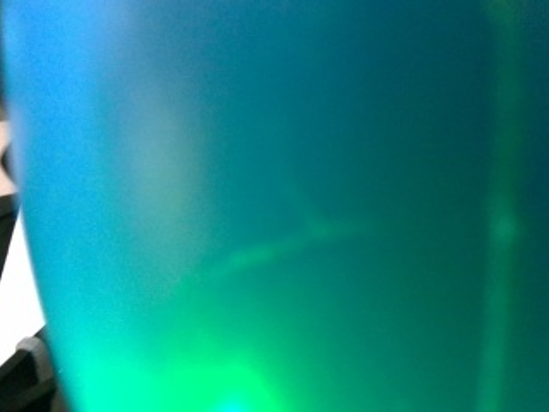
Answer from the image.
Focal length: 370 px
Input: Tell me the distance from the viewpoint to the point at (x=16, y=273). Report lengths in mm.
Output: About 223 mm.
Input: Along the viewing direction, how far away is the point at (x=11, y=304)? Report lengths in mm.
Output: About 213 mm.
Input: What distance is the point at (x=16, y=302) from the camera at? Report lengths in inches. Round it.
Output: About 8 in.
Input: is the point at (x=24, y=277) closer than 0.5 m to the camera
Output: Yes.
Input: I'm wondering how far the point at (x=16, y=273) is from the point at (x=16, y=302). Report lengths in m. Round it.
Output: About 0.02 m.
